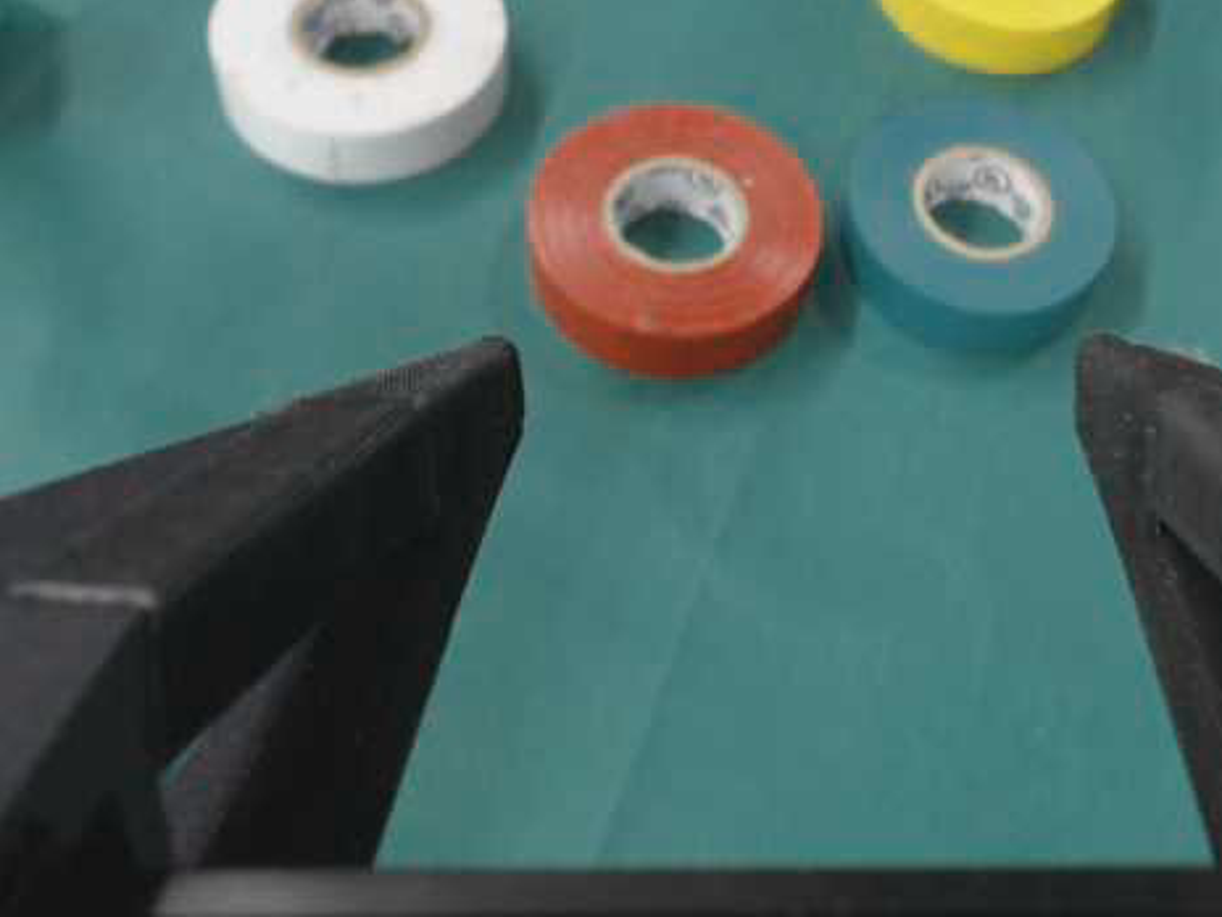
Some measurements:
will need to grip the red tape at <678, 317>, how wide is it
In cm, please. ~7 cm
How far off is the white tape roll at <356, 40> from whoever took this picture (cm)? ~46 cm
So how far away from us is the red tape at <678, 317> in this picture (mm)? ~400 mm
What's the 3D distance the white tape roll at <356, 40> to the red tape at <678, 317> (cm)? ~13 cm
